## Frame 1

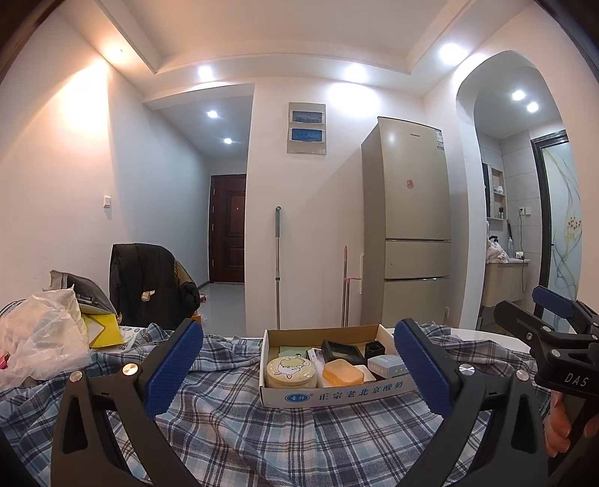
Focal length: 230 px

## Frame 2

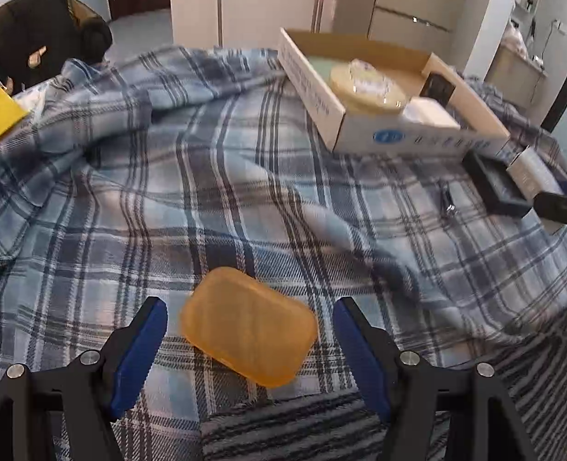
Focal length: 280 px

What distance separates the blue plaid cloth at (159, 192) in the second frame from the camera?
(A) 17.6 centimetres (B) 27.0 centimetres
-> (A) 17.6 centimetres
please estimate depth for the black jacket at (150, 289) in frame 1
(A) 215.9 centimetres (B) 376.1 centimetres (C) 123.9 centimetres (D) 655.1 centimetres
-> (C) 123.9 centimetres
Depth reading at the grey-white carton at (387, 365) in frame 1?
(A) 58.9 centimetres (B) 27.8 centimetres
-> (B) 27.8 centimetres
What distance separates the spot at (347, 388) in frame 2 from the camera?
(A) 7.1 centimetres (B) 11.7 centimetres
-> (B) 11.7 centimetres
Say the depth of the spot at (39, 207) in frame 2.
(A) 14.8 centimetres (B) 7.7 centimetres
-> (A) 14.8 centimetres
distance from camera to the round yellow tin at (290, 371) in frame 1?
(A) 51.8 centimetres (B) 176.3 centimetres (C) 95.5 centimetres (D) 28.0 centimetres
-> (D) 28.0 centimetres
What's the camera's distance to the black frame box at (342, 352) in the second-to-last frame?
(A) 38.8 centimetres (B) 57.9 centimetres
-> (A) 38.8 centimetres
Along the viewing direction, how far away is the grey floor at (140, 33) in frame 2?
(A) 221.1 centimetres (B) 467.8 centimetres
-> (A) 221.1 centimetres
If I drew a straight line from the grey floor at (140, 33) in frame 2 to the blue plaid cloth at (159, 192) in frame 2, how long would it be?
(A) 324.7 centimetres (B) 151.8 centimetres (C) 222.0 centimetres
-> (A) 324.7 centimetres
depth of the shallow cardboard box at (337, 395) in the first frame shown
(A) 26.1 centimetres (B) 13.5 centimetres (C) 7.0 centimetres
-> (A) 26.1 centimetres
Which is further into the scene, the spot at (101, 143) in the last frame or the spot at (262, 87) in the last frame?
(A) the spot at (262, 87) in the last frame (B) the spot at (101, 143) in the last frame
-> (A) the spot at (262, 87) in the last frame
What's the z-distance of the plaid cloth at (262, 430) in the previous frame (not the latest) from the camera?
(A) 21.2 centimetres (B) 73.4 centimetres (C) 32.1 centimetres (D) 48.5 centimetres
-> (A) 21.2 centimetres
